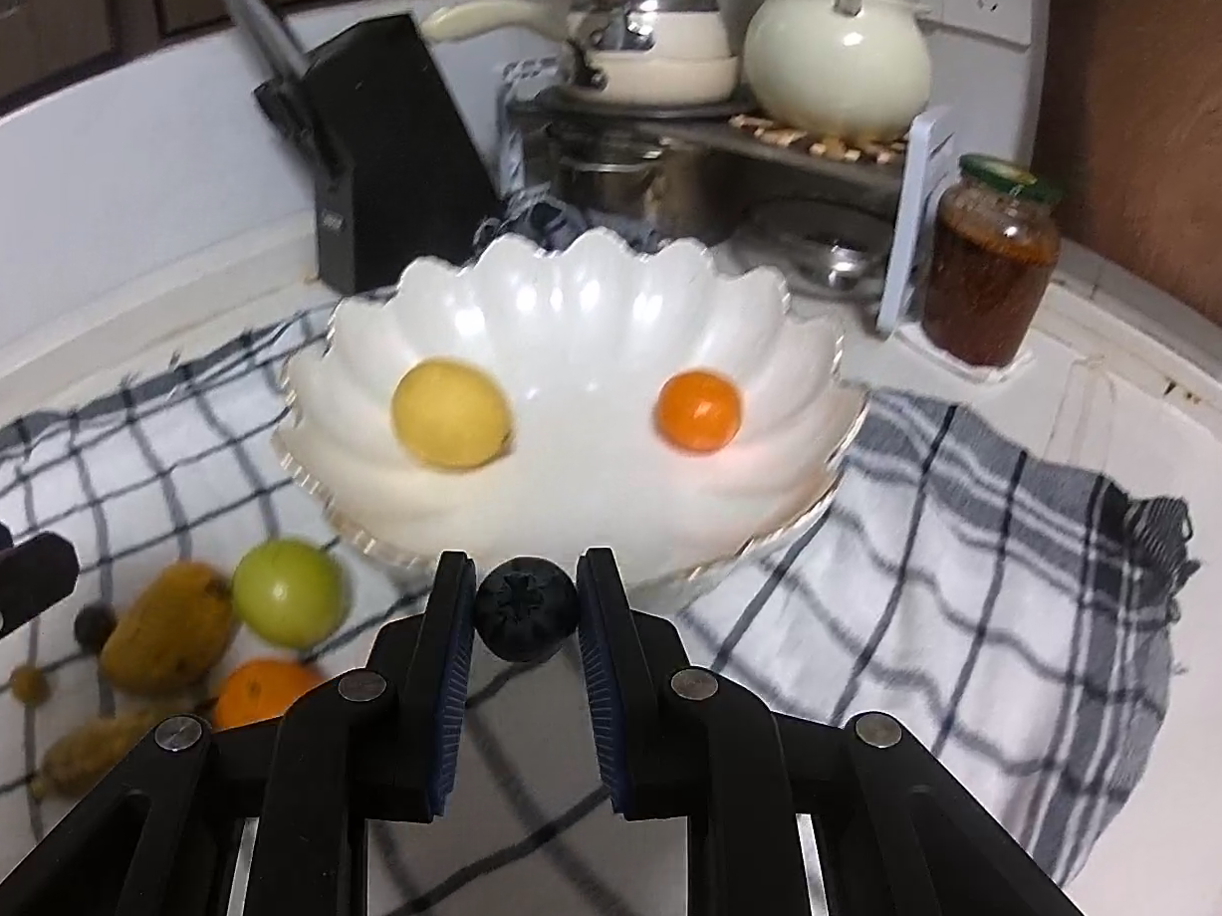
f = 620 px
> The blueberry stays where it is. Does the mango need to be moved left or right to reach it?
Right.
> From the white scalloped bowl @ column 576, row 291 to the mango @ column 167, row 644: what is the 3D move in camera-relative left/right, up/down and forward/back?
Left: 185mm, down: 177mm, back: 187mm.
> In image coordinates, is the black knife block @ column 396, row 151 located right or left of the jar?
Left.
